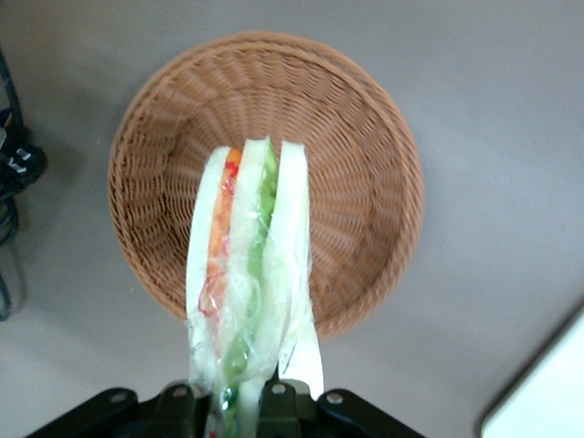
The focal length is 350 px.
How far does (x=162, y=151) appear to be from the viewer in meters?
0.358

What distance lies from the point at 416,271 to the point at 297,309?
27.7cm

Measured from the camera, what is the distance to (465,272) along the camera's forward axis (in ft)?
1.245

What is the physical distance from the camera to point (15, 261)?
16.72 inches

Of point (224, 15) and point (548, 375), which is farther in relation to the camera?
point (548, 375)

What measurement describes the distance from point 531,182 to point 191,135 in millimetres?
346

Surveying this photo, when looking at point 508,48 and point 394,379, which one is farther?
point 394,379

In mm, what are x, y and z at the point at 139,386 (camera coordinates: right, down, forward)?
(-199, 209, 451)

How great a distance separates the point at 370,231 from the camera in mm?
358

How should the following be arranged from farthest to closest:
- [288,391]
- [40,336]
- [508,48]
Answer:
[40,336] > [508,48] > [288,391]

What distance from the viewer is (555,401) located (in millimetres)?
402

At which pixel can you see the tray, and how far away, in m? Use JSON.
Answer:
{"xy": [548, 392], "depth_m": 0.399}

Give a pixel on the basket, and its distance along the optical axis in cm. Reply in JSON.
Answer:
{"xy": [365, 182], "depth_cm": 35.4}

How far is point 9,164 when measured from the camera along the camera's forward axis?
0.364m

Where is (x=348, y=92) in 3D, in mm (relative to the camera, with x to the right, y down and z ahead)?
(46, -113, 305)

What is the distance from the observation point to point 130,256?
351 mm

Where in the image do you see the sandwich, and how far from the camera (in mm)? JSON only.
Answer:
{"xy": [248, 265], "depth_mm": 137}

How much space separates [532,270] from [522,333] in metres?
0.074

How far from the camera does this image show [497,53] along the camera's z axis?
0.328 m

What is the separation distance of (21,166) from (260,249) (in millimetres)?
352
